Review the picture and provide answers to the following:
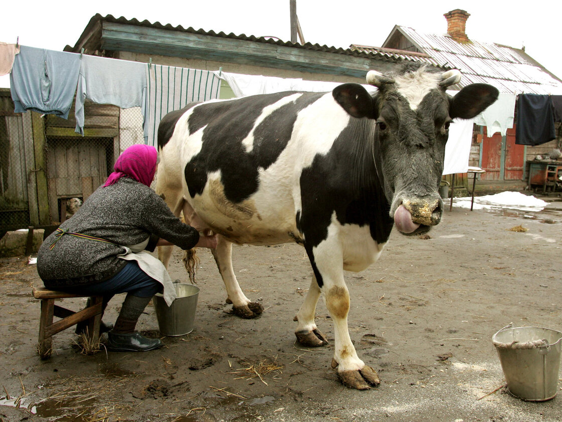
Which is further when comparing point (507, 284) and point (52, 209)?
point (52, 209)

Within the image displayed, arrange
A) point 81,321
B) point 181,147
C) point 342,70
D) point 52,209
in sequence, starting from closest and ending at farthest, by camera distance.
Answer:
point 81,321 < point 181,147 < point 52,209 < point 342,70

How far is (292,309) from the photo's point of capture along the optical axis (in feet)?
13.5

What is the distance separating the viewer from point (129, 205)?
3020mm

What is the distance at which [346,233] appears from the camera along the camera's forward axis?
273 cm

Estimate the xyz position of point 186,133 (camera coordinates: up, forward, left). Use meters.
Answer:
(0.68, 3.90, 0.83)

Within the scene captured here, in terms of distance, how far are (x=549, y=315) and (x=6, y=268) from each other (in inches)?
238

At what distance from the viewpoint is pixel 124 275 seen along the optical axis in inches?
117

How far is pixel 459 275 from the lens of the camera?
5250 millimetres

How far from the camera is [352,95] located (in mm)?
2539

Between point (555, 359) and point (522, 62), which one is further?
point (522, 62)

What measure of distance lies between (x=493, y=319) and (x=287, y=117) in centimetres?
245

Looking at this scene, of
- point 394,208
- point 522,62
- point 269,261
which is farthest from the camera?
point 522,62

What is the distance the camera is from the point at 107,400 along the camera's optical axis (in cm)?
254

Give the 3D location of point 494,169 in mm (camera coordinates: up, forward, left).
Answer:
(1390, 14933, -7094)

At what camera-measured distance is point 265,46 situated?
8.55m

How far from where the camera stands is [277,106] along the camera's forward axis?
129 inches

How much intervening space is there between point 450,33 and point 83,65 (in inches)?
710

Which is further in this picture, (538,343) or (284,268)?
(284,268)

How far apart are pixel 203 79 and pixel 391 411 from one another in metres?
5.53

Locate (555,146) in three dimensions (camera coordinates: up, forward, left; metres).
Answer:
(2.30, 16.17, -9.86)

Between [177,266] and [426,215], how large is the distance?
4235mm

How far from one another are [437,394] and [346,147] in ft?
5.07
